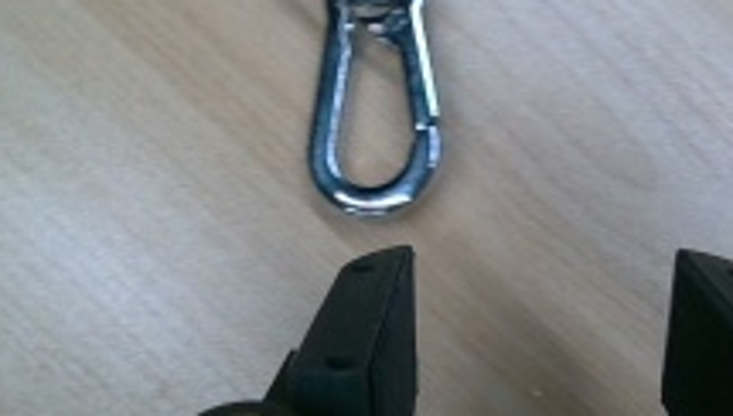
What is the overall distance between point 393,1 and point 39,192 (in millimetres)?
70

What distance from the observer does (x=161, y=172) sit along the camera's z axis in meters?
0.138

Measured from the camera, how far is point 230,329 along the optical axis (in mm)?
131

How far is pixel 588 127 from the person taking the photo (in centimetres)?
12.9

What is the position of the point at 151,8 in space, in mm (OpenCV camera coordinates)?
(-37, -35, 144)

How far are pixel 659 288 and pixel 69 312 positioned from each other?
10.2 cm

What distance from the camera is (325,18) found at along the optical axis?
139 mm

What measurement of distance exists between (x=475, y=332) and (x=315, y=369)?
5.6cm

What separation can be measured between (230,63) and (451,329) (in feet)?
0.202

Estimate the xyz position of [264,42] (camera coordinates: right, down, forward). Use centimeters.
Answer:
(-1.7, -2.9, 14.0)

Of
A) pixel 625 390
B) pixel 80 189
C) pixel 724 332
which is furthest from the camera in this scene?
pixel 80 189

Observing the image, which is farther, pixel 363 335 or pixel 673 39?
pixel 673 39

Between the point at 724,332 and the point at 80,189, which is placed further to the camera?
the point at 80,189

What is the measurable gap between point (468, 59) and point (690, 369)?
69 mm

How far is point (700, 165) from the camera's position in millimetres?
125

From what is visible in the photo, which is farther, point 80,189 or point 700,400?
point 80,189

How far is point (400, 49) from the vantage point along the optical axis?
134mm

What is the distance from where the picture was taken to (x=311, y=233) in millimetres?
132

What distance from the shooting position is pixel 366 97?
135 millimetres

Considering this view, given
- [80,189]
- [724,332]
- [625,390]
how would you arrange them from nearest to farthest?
[724,332]
[625,390]
[80,189]

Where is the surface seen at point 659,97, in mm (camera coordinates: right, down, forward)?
(52, -20, 128)

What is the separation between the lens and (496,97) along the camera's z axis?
13.2 centimetres
